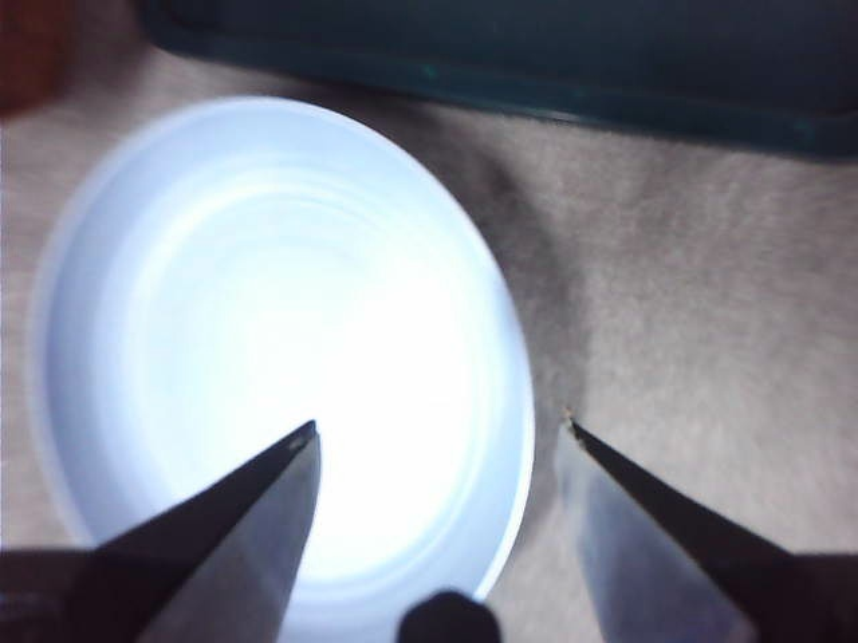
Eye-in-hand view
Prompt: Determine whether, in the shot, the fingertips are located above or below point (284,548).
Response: above

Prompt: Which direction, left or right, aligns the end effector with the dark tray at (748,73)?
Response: right

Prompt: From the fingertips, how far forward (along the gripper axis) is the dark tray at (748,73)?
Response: 77 mm

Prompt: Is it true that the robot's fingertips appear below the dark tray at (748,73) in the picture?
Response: yes

